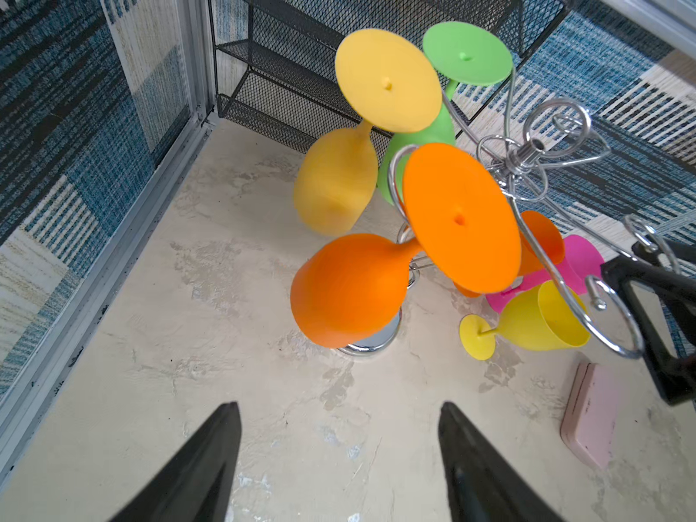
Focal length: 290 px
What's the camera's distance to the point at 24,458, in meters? 0.299 m.
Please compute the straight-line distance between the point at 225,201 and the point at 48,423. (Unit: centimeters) 33.3 cm.
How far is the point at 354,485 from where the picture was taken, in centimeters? 38.9 cm.
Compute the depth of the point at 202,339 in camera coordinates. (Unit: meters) 0.393 m.
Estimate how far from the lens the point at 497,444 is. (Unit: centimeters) 47.4 cm.
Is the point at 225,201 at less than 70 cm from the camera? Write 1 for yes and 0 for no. 1
